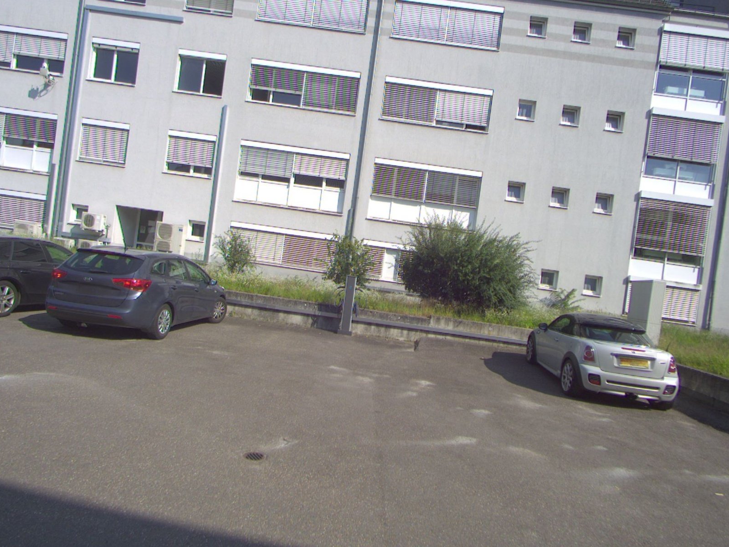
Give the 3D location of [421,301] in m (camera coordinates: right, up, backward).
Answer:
(1.94, -0.92, -15.39)

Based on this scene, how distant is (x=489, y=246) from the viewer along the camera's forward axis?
40.8ft

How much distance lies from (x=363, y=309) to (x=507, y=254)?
441 centimetres

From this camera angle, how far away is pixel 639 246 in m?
17.1

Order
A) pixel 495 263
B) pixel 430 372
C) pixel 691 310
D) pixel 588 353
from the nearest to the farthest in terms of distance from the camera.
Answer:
pixel 588 353
pixel 430 372
pixel 495 263
pixel 691 310

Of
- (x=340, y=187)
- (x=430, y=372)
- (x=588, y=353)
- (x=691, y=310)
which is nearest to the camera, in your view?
(x=588, y=353)

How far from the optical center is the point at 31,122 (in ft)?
60.3

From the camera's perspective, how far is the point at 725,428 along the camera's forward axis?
6527mm

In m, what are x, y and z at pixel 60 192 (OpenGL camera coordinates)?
(-11.84, 3.02, -17.56)

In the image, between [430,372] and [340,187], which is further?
[340,187]

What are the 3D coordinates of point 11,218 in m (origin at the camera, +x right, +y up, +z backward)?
(-13.94, 2.08, -17.75)

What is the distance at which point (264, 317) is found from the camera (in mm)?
11973

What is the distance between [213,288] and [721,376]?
32.9 feet

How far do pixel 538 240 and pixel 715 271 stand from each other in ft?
22.3

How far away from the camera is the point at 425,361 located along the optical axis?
364 inches

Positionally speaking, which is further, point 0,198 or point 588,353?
point 0,198

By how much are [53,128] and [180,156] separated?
24.8 ft

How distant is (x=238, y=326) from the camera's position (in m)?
10.5

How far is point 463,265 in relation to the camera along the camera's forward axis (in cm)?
1244

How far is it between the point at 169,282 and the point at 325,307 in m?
4.65

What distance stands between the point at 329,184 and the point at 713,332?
15.4 m

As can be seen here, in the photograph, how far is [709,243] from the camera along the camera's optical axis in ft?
56.4
